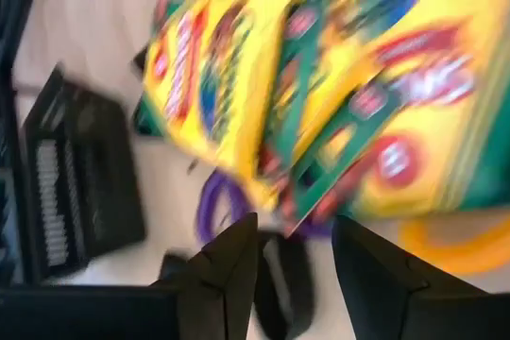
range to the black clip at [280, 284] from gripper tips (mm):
40
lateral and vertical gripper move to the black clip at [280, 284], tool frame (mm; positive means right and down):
-3, 37
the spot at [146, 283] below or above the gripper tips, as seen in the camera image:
below
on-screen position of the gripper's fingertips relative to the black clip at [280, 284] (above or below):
above
